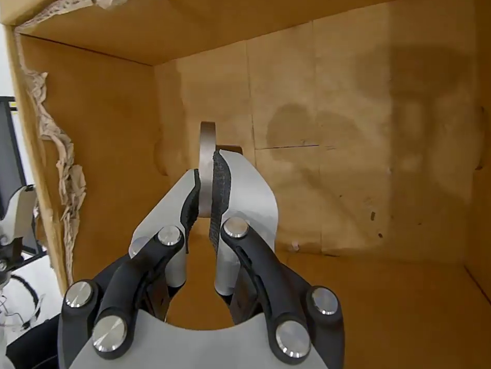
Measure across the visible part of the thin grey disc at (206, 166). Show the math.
Real size ≈ 4.8 cm
Edge pixels: (204, 217), (208, 122)
Apparent size = sqrt((208 - 204)^2 + (217 - 122)^2) = 95 px
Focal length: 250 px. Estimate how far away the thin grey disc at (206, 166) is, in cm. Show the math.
Distance from the camera = focal length * real size / apparent size = 250 * 4.8 / 95 = 12.6 cm
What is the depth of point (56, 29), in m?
0.17
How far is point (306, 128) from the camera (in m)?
0.23
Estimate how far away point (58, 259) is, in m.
0.20
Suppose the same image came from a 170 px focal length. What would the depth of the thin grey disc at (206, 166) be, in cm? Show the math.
Distance from the camera = focal length * real size / apparent size = 170 * 4.8 / 95 = 8.6 cm
